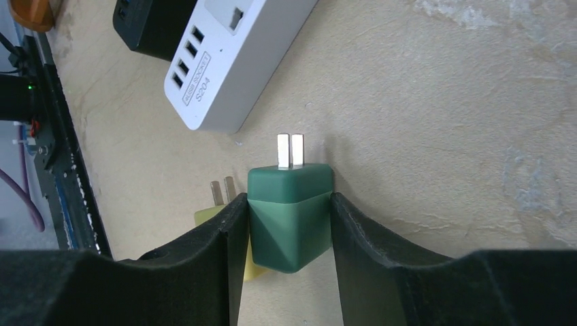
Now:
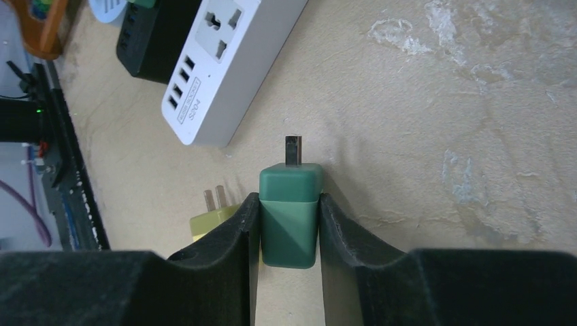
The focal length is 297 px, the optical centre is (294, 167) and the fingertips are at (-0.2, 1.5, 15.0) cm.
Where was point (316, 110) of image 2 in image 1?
[345, 95]
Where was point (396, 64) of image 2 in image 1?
[449, 41]
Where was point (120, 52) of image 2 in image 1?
[118, 23]
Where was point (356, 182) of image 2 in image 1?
[392, 179]
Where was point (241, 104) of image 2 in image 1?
[256, 86]
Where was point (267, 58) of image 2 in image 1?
[288, 32]
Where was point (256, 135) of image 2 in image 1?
[271, 121]
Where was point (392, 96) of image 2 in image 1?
[443, 79]
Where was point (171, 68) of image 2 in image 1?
[176, 41]
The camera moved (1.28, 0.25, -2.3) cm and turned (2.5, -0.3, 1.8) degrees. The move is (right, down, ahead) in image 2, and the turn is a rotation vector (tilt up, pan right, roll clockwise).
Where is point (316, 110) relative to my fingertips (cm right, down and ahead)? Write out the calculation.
In image 1: (345, 95)
Lens distortion: small
With the camera's turn undone = (345, 95) rotated by (-2.5, 0.3, -1.8) degrees = (344, 107)
Shift in x = 344 − 316 = 28 px
Pixels from centre = 344 − 294 = 50 px
Depth = (focal length × move right − pixels from centre × move ahead) ÷ shift = (297 × 1.28 − 50 × (-2.3)) ÷ 28 = (380.16 − (-115)) ÷ 28 = 495.16 ÷ 28 = 17.7 cm
Right of the camera = (x − centre x) × depth ÷ focal length = (316 − 294) × 17.7 ÷ 297 = 1.3 cm
Down from the camera = (y − centre y) × depth ÷ focal length = (110 − 167) × 17.7 ÷ 297 = -3.4 cm
From the fingertips = (right, down, depth) − fingertips = (1.3, -3.4, 17.7) − (-0.2, 1.5, 15.0) = (1.5, -4.9, 2.7) cm
Between the fingers? no
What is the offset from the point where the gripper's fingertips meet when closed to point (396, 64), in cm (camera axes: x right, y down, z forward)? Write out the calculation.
In image 1: (449, 41)
Lens distortion: small
With the camera's turn undone = (449, 41) rotated by (-2.5, 0.3, -1.8) degrees = (444, 51)
Shift in x = 444 − 396 = 48 px
Pixels from centre = 444 − 294 = 150 px
Depth = (focal length × move right − pixels from centre × move ahead) ÷ shift = (297 × 1.28 − 150 × (-2.3)) ÷ 48 = (380.16 − (-345)) ÷ 48 = 725.16 ÷ 48 = 15.1 cm
Right of the camera = (x − centre x) × depth ÷ focal length = (396 − 294) × 15.1 ÷ 297 = 5.2 cm
Down from the camera = (y − centre y) × depth ÷ focal length = (64 − 167) × 15.1 ÷ 297 = -5.2 cm
From the fingertips = (right, down, depth) − fingertips = (5.2, -5.2, 15.1) − (-0.2, 1.5, 15.0) = (5.4, -6.7, 0.1) cm
Between the fingers? no
